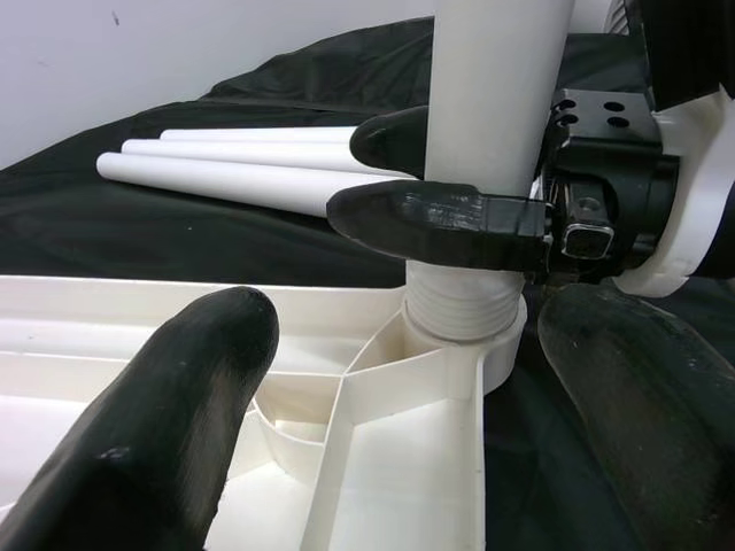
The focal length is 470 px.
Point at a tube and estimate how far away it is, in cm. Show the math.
Pixel: (294, 189)
Opposite edges: (237, 201), (241, 165)
Size in the image = √((241 - 237)² + (201 - 165)²) = 36 px
True size ≈ 2.7 cm
Distance = focal length · true size / size in the image = 470 · 2.7 / 36 = 35.2 cm
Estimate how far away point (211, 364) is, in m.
0.07
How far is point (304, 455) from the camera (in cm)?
18.1
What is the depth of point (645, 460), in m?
0.07
